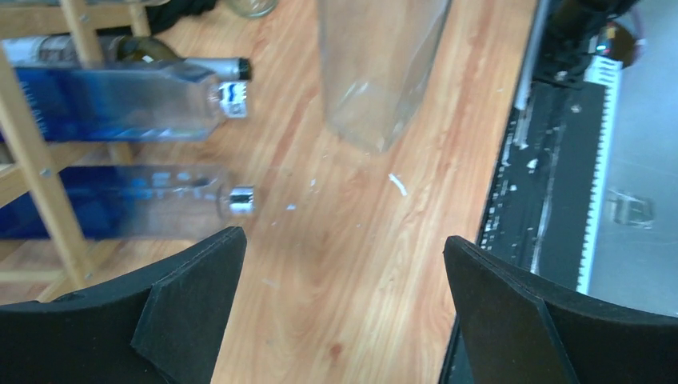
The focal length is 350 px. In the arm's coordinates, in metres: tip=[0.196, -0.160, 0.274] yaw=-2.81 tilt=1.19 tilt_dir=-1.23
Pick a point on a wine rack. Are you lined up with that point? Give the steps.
Wine rack: pixel (29, 175)
Going straight down, the gripper lands at: (351, 282)
Error right in the picture ≈ -0.247 m
Error up in the picture ≈ 0.064 m
Picture right, in the arm's axes = (cos(yaw), sin(yaw)) = (cos(-2.81), sin(-2.81)) = (-0.946, -0.326)
Picture up, in the arm's axes = (-sin(yaw), cos(yaw)) = (0.326, -0.946)
Move = error right * picture right + error up * picture up = -0.247 * (-0.946, -0.326) + 0.064 * (0.326, -0.946) = (0.255, 0.020) m
New position = tip + move = (0.196, -0.160) + (0.255, 0.020) = (0.451, -0.140) m
Distance to move = sqrt(0.255^2 + 0.020^2) = 0.256 m
Lined up (within 0.02 m)? 0.256 >= 0.02, so no
